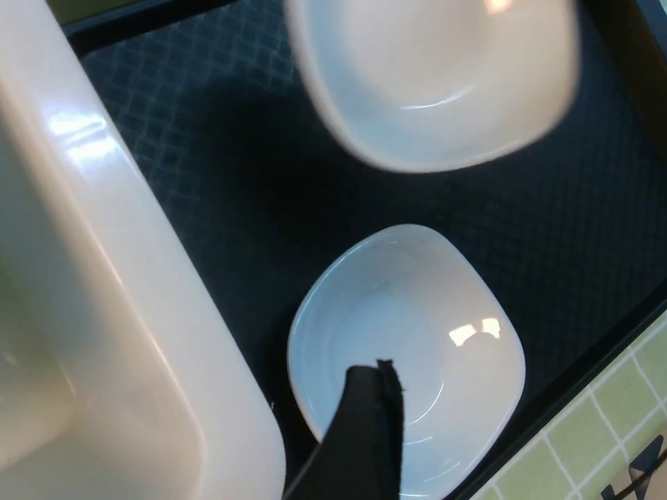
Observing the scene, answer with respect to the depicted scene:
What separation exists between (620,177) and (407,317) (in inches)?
8.26

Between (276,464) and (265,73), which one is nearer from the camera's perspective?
(276,464)

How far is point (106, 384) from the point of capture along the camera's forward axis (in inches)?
8.50

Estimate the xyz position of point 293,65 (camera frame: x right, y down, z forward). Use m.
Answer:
(-0.021, -0.099, 0.337)

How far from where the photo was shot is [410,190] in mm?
362

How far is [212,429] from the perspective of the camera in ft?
0.508

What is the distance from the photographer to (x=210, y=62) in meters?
0.315

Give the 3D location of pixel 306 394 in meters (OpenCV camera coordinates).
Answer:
(-0.013, 0.068, 0.291)

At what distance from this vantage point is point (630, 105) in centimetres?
46.1

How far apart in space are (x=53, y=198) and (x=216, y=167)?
159mm

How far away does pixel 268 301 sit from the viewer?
0.311 m

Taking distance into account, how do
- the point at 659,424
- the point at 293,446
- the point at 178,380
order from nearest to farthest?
the point at 178,380 → the point at 293,446 → the point at 659,424

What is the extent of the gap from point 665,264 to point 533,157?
13.0 cm

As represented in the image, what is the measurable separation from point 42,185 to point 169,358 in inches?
2.07

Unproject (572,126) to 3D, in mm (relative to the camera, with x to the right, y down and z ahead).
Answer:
(161, -83, 429)

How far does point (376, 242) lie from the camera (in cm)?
31.7

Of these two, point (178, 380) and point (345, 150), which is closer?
point (178, 380)

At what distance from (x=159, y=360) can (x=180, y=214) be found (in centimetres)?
15.5

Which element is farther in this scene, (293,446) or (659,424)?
(659,424)

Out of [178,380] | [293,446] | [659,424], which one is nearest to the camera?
[178,380]

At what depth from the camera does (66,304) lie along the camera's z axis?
205 millimetres

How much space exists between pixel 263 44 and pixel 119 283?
0.699ft

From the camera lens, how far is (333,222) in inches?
13.20
